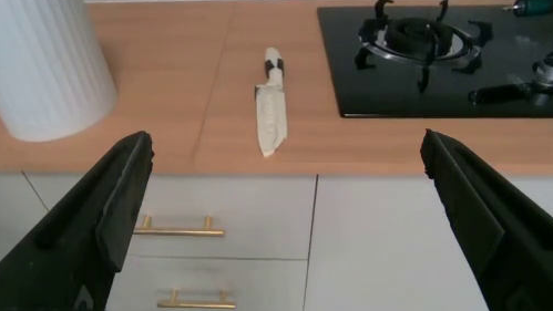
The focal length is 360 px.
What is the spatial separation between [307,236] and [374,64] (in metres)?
0.305

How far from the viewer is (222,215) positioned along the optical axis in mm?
534

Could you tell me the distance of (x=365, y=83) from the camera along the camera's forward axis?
1.863 ft

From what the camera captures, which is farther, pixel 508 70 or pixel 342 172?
pixel 508 70

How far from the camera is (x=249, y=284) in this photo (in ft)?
2.292

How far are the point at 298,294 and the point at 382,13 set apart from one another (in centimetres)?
58.9

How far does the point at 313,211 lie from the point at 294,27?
404 mm

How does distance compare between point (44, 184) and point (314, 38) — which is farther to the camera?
point (314, 38)

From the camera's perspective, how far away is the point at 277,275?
66.8 cm

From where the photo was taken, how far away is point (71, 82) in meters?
0.442

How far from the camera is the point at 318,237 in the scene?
577 millimetres

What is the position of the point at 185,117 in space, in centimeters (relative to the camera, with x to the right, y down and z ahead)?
(-13.0, -5.4, 50.9)

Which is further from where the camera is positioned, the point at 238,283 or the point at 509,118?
the point at 238,283

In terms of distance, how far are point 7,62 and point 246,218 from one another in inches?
14.14

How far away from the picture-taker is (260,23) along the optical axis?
749 millimetres

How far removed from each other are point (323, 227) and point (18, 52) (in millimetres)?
456

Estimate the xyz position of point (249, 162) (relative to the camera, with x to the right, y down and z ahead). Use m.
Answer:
(-0.034, 0.008, 0.446)

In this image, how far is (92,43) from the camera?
1.515 feet

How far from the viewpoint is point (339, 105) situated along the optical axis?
52.7 cm

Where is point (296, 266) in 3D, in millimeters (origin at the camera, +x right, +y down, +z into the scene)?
(34, 196, 643)

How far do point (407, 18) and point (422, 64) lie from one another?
0.148 meters
